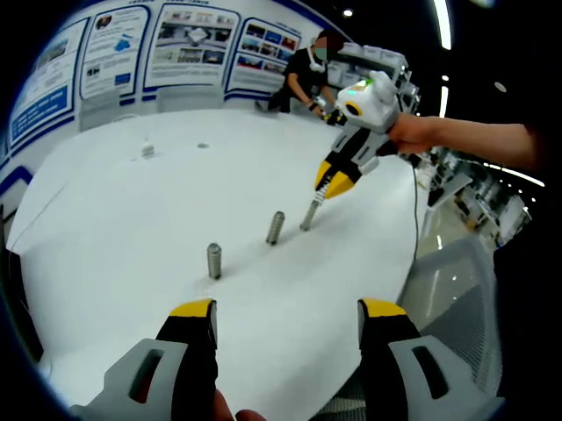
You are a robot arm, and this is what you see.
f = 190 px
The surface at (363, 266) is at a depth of 29.3 cm.
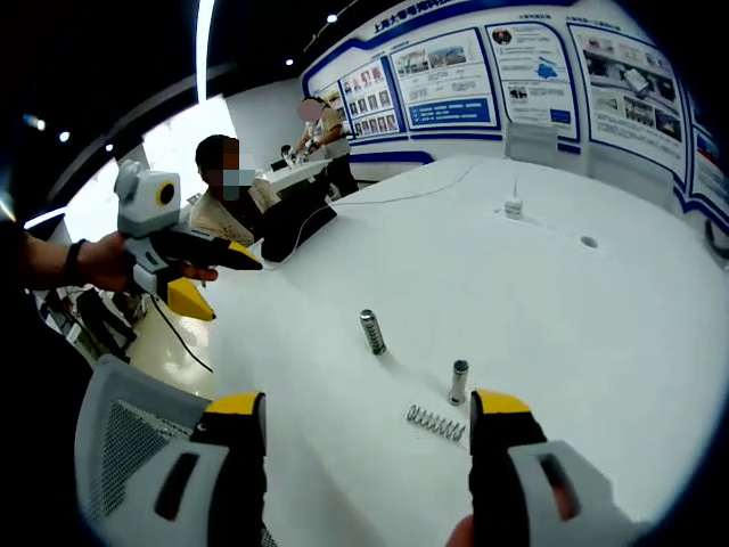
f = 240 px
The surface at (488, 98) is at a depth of 146.1 cm.
